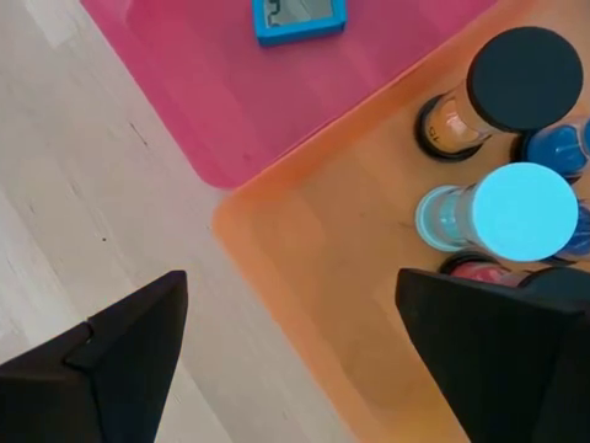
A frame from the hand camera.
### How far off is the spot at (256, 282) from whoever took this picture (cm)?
About 28.6 cm.

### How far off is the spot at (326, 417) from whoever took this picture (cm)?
About 28.4 cm.

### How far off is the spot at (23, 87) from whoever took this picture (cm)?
About 29.3 cm.

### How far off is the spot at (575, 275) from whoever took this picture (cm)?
About 18.3 cm.

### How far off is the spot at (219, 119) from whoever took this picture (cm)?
About 28.9 cm.

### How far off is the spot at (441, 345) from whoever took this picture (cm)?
About 9.0 cm.

